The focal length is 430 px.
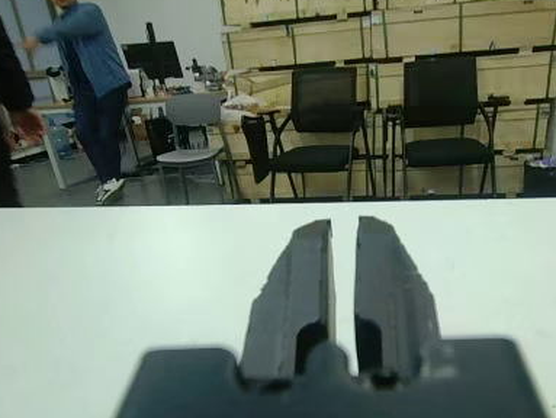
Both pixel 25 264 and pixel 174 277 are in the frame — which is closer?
pixel 174 277

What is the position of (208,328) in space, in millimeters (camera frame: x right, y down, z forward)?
(-57, 100, 362)

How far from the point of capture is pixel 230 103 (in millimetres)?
3147

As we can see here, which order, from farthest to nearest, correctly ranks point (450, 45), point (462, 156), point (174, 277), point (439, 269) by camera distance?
point (450, 45) > point (462, 156) > point (174, 277) > point (439, 269)

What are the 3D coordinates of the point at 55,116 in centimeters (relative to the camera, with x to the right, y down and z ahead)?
(-195.1, -80.5, 424.5)

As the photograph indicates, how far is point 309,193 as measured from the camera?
9.538 feet

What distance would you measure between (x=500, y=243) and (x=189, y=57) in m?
4.75

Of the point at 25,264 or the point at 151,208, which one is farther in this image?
the point at 151,208

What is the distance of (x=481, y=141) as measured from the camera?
2543 mm

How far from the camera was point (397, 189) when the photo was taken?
273.8 cm

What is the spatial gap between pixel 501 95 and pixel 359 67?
36.08 inches

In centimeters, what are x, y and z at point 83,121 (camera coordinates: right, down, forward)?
(-141.5, -63.6, 349.1)

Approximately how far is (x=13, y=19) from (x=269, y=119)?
11.851ft

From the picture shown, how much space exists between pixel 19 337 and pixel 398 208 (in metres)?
0.44

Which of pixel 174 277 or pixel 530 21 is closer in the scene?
pixel 174 277

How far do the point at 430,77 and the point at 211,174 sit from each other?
166.4 cm

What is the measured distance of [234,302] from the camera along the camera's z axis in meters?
0.40

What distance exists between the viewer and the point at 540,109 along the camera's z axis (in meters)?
2.50

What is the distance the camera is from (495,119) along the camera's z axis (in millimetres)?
2445

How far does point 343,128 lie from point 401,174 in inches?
18.50

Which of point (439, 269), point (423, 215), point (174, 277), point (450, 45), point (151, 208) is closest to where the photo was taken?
point (439, 269)

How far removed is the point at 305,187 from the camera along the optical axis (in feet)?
9.53

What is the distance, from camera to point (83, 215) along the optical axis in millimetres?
704
